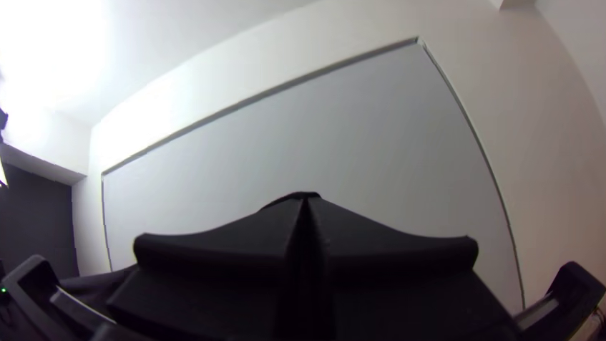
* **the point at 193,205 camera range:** 36.4 in.
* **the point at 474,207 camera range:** 27.7 in.
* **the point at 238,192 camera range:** 35.1 in.
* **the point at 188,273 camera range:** 1.6 in.
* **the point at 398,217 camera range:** 30.1 in.
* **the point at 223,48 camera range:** 39.7 in.
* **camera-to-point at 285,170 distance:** 34.2 in.
